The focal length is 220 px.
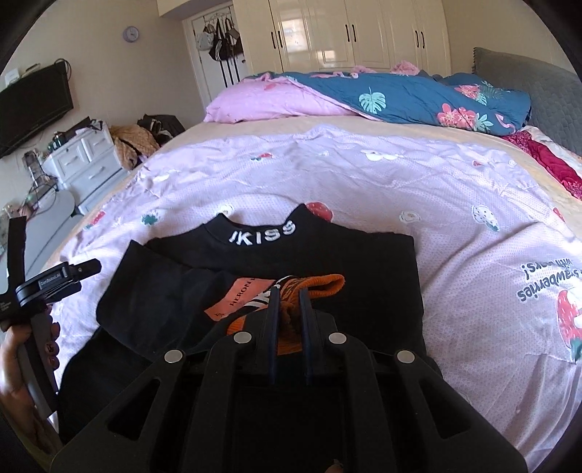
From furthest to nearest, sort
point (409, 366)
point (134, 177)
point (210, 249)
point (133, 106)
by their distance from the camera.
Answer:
point (133, 106) → point (134, 177) → point (210, 249) → point (409, 366)

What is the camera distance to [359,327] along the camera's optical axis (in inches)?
7.06

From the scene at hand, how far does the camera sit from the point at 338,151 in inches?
19.23

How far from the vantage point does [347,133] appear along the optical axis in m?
0.541

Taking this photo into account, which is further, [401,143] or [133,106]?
[133,106]

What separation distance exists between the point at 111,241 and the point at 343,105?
0.953 meters

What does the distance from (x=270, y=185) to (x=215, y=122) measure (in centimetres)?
106.3

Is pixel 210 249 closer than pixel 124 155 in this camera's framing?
Yes

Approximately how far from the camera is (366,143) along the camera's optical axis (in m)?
0.490

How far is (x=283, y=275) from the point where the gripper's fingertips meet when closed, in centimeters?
11.5

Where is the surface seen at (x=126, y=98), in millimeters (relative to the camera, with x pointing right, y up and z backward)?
(-1645, 1414, -1449)

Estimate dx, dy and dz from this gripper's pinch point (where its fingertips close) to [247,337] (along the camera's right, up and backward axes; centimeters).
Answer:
(-1.6, 0.1, 5.5)

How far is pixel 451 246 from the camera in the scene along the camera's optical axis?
0.776 ft

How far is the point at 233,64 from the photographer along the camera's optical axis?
2387 mm

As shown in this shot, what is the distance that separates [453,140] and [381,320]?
0.728 meters

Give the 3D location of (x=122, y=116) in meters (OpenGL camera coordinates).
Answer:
(-1.631, 1.191, -1.466)

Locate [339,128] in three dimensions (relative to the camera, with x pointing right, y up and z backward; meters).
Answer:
(0.141, 0.314, -0.569)

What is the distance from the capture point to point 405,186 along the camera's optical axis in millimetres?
351

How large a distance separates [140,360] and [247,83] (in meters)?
1.356

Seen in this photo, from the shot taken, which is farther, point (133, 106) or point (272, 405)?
point (133, 106)

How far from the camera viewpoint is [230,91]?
3.329 feet

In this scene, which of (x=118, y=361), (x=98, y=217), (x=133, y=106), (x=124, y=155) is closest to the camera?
(x=118, y=361)

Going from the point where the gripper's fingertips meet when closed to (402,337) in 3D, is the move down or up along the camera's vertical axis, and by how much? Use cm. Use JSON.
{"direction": "down", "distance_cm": 4.8}

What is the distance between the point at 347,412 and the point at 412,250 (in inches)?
8.92

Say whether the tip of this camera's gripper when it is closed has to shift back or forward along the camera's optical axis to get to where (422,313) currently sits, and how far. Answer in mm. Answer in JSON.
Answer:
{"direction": "forward", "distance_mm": 43}

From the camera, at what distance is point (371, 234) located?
0.265 m

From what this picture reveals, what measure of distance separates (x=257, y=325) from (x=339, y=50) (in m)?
2.700
